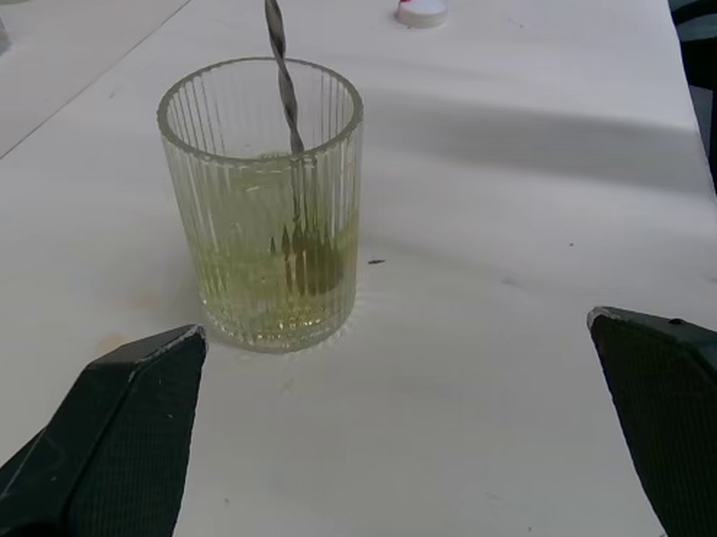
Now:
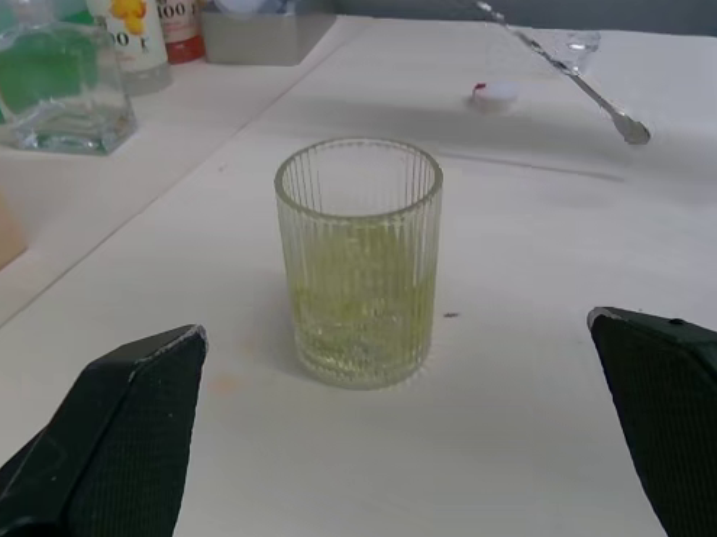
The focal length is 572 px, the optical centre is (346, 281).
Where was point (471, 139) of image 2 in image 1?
[397, 59]
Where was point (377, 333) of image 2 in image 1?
[291, 292]
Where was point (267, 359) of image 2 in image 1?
[169, 320]
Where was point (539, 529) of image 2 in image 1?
[472, 499]
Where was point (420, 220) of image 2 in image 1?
[337, 162]
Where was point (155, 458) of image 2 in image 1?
on the gripper
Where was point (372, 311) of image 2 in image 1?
[284, 269]
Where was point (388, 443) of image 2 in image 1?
[309, 411]
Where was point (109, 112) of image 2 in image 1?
out of view
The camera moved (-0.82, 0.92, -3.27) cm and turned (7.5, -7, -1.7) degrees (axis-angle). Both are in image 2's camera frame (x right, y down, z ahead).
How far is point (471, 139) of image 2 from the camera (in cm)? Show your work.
Same point in image 1: (397, 59)
Lens distortion: small
Corrected for the turn = (397, 59) rotated by (-7.5, 7, 1.7) degrees = (470, 141)
Parallax in y = 141 − 139 = 2 px, too small to triangulate
Depth by eye ≈ 45.3 cm
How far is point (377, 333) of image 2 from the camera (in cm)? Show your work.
Same point in image 1: (291, 292)
Lens distortion: small
Corrected for the turn = (291, 292) rotated by (-7.5, 7, 1.7) degrees = (360, 367)
Parallax in y = 367 − 333 = 34 px
Pixels from centre = 367 − 281 = 86 px
Depth = (focal length × move down − pixels from centre × move ahead) ÷ parallax = (572 × 0.92 − 86 × (-3.27)) ÷ 34 = (526.24 − (-281.22)) ÷ 34 = 807.46 ÷ 34 = 23.7 cm
